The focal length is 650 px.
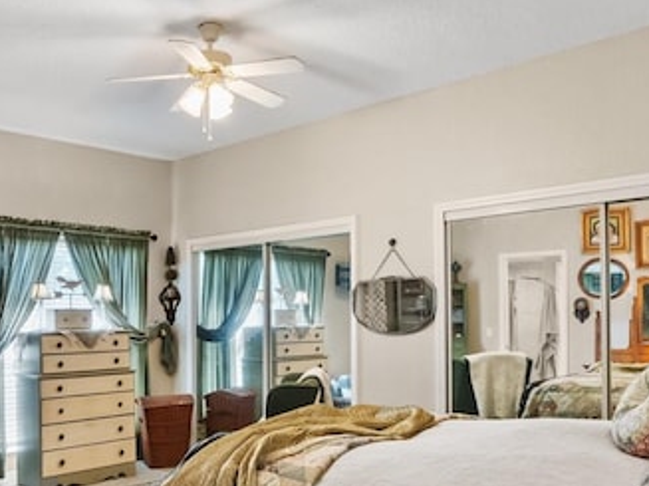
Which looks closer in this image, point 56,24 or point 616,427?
point 616,427

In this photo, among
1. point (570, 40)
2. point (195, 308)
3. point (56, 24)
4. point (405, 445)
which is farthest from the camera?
point (195, 308)

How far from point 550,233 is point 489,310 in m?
0.58

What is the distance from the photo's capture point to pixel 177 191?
20.1ft

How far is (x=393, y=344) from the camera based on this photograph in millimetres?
4581

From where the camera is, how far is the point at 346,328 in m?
4.86

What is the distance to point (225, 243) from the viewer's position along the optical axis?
5657 millimetres

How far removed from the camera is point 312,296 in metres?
5.14

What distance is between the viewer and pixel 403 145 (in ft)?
15.3

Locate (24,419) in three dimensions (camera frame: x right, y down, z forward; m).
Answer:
(-2.26, 1.33, 4.53)

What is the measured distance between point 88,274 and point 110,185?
85cm

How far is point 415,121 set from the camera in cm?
462

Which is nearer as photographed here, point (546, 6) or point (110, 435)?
point (546, 6)

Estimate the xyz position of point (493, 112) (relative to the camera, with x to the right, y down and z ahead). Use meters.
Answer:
(0.99, -0.77, 4.31)

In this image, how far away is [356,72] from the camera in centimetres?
415

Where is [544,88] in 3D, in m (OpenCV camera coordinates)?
(1.22, -0.86, 4.12)

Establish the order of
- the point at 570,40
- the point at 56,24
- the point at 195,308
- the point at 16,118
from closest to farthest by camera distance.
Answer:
the point at 56,24, the point at 570,40, the point at 16,118, the point at 195,308

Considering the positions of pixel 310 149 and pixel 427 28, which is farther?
pixel 310 149

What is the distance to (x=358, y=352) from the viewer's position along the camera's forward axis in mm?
4735

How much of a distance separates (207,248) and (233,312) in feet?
2.08

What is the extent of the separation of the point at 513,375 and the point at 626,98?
5.36 ft

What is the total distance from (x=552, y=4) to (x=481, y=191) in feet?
3.88

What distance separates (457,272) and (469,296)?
0.17 metres
